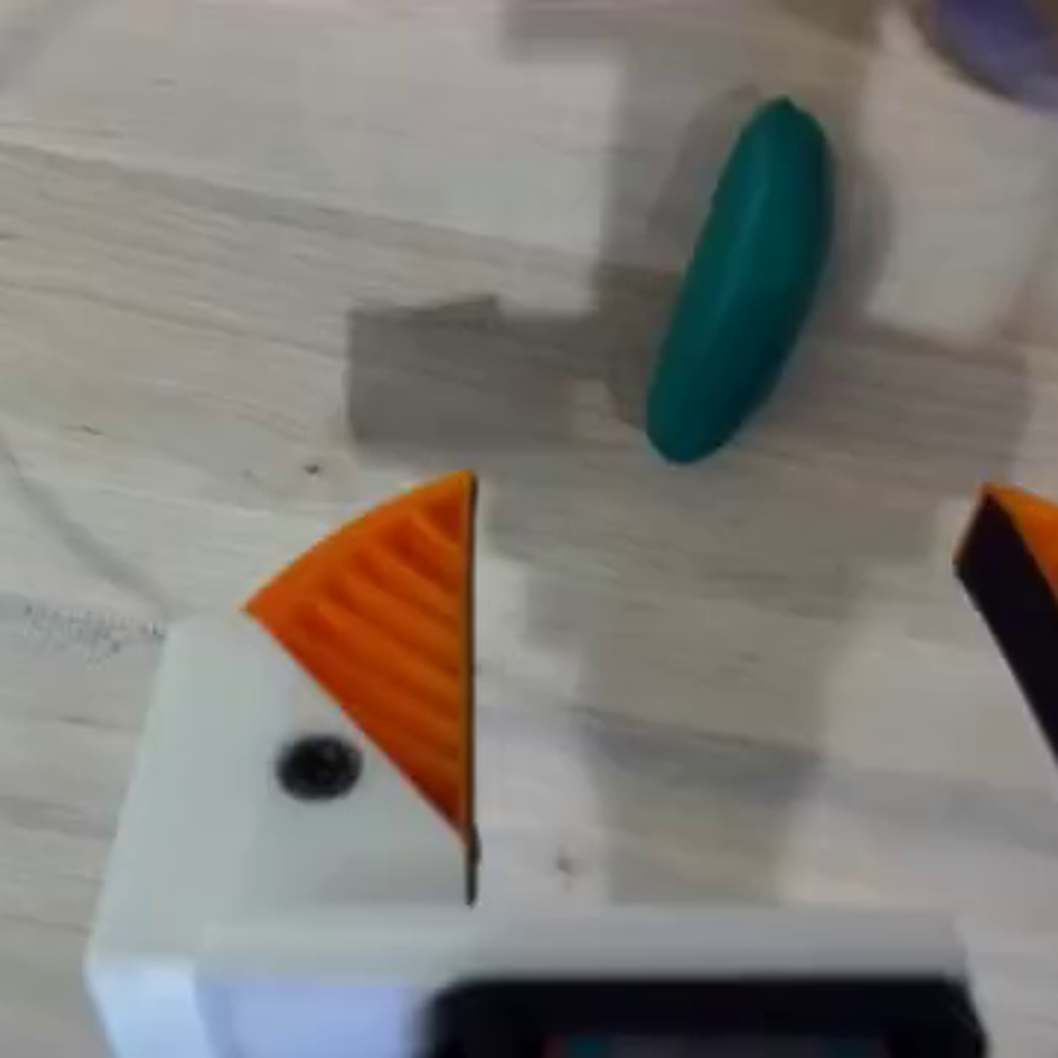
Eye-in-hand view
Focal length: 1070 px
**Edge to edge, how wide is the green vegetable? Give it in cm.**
roughly 3.3 centimeters

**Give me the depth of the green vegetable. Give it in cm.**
roughly 26.8 centimeters

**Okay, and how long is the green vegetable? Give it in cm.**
roughly 9.1 centimeters

